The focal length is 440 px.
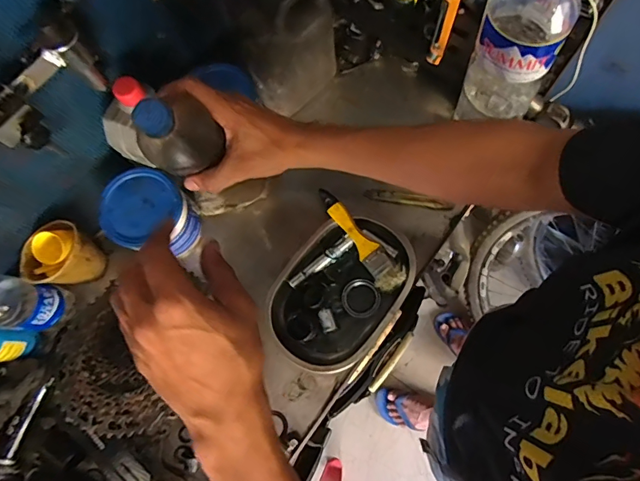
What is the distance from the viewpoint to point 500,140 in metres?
0.371

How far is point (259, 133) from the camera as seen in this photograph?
0.447 metres

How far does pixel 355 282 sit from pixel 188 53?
1.293ft

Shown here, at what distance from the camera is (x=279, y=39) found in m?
0.542

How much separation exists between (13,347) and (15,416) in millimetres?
91

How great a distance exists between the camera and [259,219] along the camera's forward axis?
2.329ft

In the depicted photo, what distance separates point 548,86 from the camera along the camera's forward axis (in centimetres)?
64.8

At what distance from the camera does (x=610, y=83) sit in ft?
2.915

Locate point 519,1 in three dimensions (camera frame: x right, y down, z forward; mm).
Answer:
(217, -259, 455)

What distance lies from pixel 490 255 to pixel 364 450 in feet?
2.269

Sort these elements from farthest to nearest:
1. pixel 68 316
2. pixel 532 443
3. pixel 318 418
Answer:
pixel 68 316, pixel 318 418, pixel 532 443

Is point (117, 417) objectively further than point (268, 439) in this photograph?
Yes

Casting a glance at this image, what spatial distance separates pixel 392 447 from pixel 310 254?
0.929 meters

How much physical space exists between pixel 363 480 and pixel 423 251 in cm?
94.4

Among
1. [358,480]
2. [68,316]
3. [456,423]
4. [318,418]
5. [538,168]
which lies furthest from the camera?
[358,480]

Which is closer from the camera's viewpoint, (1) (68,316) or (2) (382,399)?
(1) (68,316)

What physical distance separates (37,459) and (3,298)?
0.227 m

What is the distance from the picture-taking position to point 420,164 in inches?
16.43

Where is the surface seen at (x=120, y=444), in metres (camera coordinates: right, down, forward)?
(-0.247, 0.253, 0.568)

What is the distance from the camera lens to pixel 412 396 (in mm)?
1327

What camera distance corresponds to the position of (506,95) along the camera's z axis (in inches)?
22.91

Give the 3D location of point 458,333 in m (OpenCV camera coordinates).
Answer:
(0.436, 0.292, 1.338)

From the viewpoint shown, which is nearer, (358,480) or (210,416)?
(210,416)
